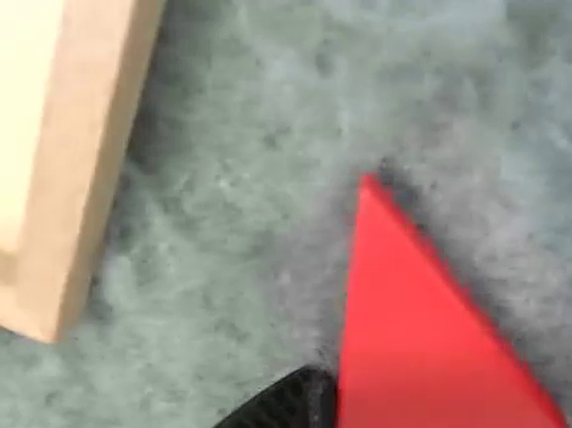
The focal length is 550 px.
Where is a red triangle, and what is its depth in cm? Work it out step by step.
Location: (421, 378)
Opposite edges: (339, 368), (546, 390)
Span in pixels = √((546 − 339)² + (390 − 368)²) = 208 px
Physical span ≈ 4.6 cm
Distance from the camera = focal length × physical span / span in pixels = 550 × 4.6 / 208 = 12.2 cm
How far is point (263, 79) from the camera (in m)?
0.094
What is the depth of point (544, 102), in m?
0.095
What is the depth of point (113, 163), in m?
0.100
